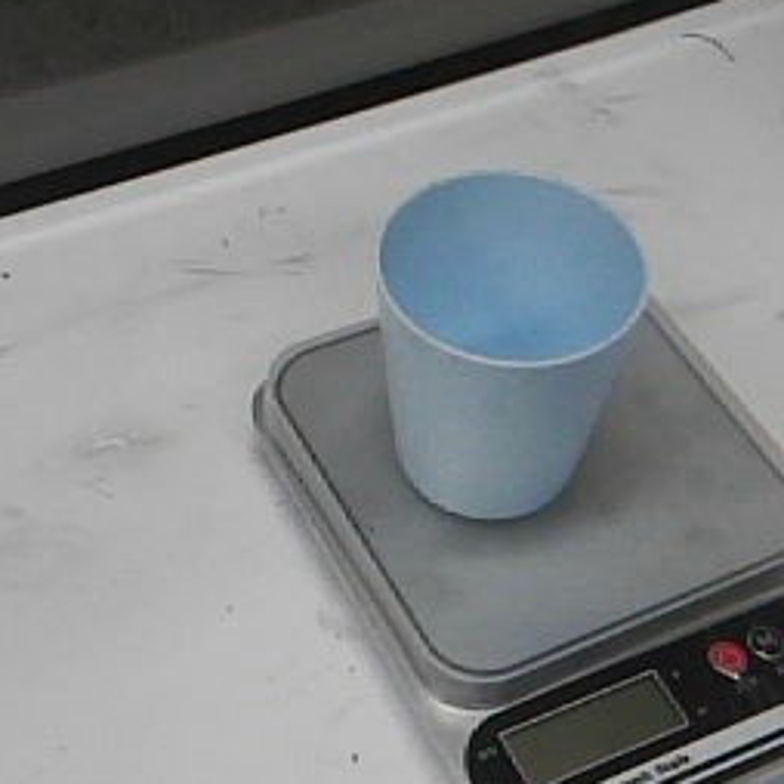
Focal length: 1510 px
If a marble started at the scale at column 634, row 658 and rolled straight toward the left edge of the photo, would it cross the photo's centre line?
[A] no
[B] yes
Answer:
B
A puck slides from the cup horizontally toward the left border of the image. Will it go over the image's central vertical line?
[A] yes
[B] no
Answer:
A
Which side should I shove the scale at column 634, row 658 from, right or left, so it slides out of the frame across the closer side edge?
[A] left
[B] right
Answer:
A
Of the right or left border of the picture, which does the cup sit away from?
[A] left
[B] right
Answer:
A
